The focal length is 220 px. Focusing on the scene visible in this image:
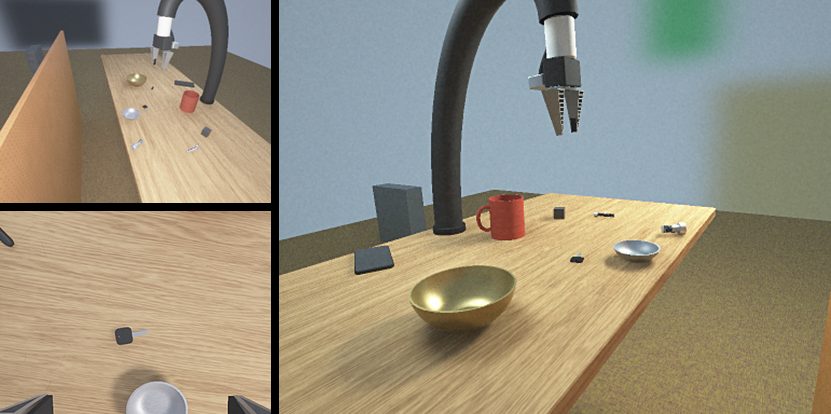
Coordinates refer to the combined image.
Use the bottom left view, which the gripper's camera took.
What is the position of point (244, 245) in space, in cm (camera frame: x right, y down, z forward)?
(16.9, -10.4, 33.6)

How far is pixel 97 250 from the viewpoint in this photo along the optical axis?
35.1cm

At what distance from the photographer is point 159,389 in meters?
0.370

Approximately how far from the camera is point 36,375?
38.4 cm

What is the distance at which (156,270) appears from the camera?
34.9 centimetres

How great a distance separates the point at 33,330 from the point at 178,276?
0.811 ft

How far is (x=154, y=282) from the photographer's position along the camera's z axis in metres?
0.352

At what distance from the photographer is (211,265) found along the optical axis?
0.343 metres

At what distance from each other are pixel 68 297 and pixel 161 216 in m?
0.191

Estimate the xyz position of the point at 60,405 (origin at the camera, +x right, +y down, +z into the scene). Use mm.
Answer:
(-125, 154, 388)

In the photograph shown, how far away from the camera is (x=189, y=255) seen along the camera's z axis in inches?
13.50

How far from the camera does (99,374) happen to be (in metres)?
0.377

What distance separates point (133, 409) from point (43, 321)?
7.95 inches

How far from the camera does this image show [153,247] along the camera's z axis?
1.132 feet

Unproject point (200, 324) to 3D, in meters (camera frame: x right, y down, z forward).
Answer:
(0.106, 0.019, 0.356)

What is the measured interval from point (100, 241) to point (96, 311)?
108 millimetres
